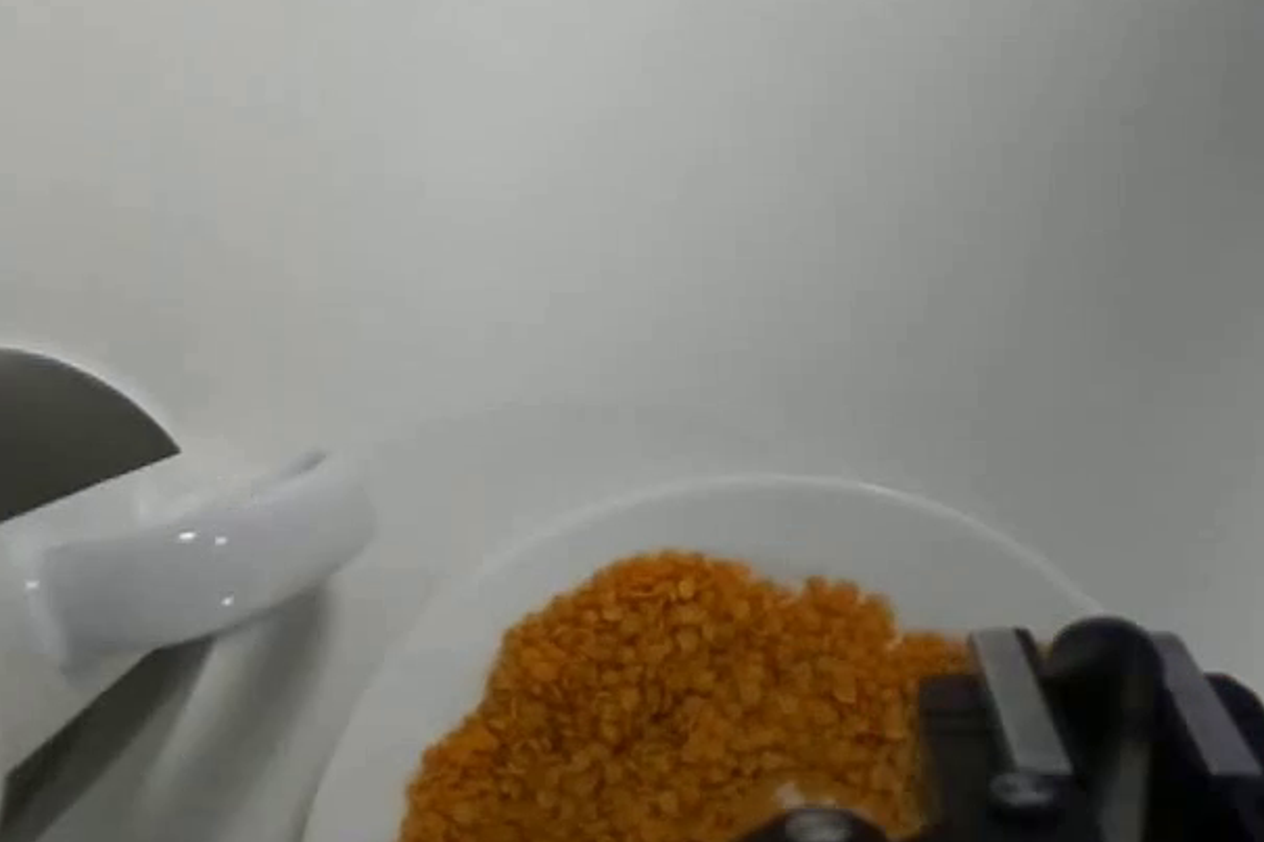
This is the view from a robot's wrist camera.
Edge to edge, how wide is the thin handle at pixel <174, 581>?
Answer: 17 millimeters
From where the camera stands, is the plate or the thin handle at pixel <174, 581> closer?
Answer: The thin handle
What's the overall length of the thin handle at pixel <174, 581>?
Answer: 55 millimeters
